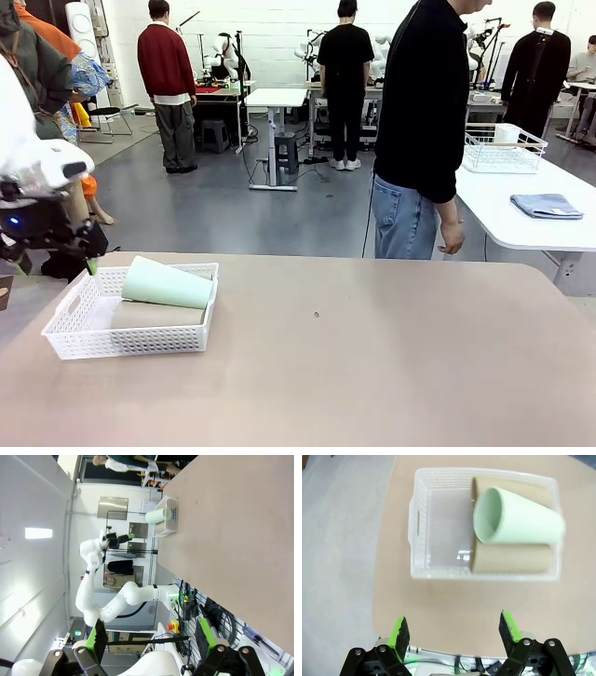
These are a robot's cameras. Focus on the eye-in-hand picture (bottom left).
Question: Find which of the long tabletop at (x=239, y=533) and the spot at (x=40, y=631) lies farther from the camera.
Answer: Between the long tabletop at (x=239, y=533) and the spot at (x=40, y=631), the greater distance from the camera belongs to the spot at (x=40, y=631).

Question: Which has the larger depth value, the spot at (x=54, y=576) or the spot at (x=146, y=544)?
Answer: Between the spot at (x=54, y=576) and the spot at (x=146, y=544), the more distant from the lens is the spot at (x=146, y=544).

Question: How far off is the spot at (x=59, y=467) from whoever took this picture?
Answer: The spot at (x=59, y=467) has a depth from the camera of 253 centimeters.

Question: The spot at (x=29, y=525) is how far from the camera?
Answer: In camera coordinates, the spot at (x=29, y=525) has a depth of 203 centimeters.

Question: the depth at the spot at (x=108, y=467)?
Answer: The spot at (x=108, y=467) lies at roughly 210 centimeters from the camera.

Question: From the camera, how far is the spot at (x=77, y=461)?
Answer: Along the camera's viewing axis, the spot at (x=77, y=461) is 339 centimeters out.

